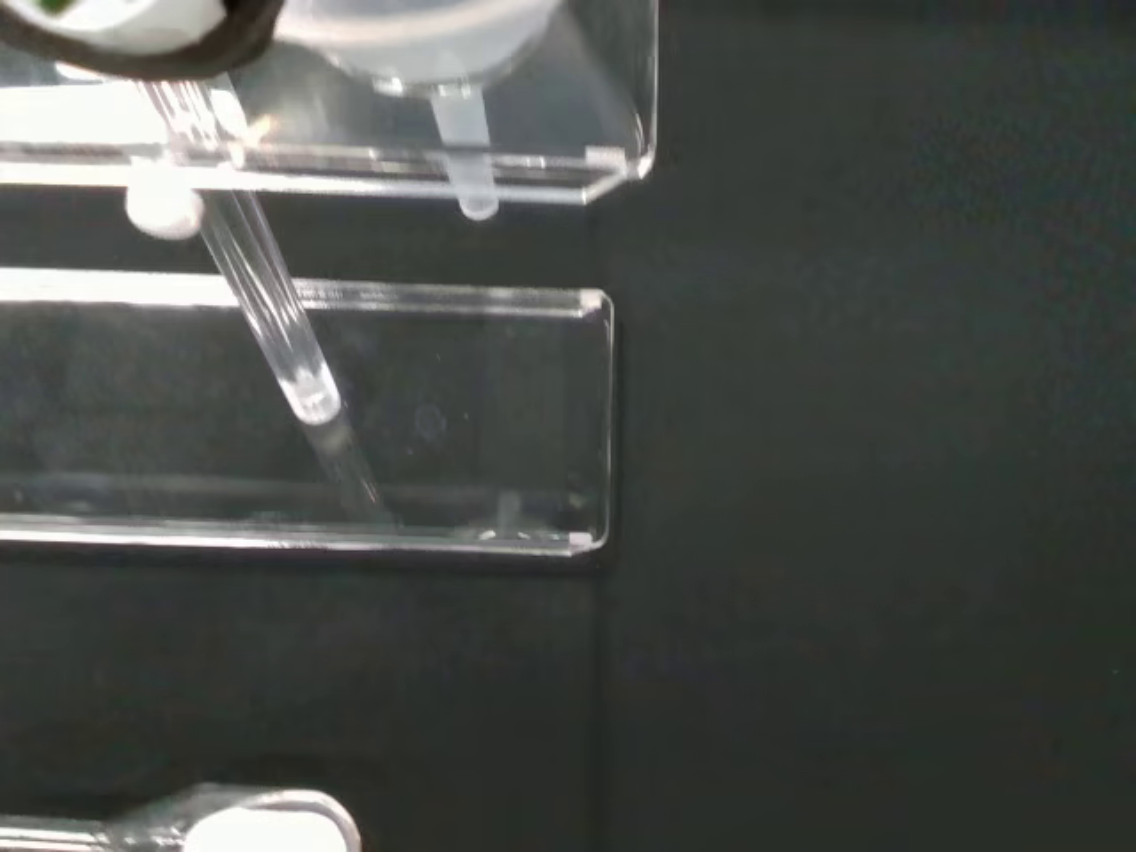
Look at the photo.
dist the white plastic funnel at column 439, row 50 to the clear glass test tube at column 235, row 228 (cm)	10.9
